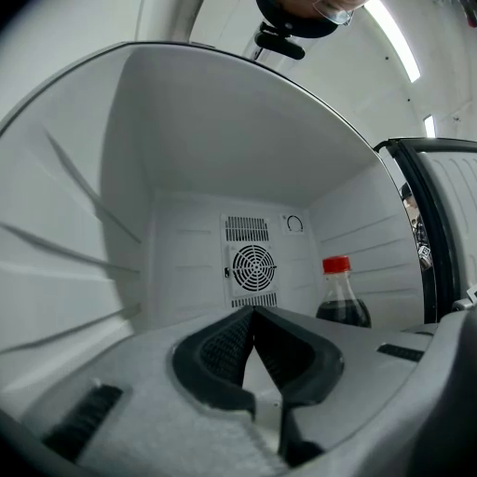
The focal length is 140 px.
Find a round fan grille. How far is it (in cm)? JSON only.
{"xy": [253, 267], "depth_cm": 23.8}
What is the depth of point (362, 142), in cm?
14.6
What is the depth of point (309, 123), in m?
0.13
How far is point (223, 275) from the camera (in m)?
0.22
